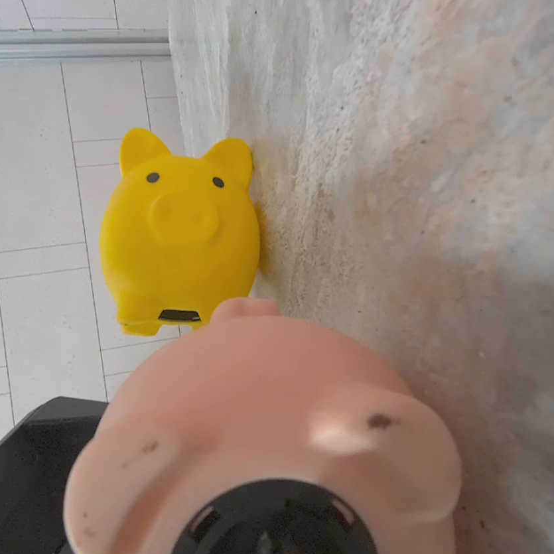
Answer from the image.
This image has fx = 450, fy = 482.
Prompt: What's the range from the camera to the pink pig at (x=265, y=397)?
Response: 97 mm.

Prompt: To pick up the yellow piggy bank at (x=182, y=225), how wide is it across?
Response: 95 mm.

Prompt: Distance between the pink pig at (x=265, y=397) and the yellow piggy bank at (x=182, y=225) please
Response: 173 mm.

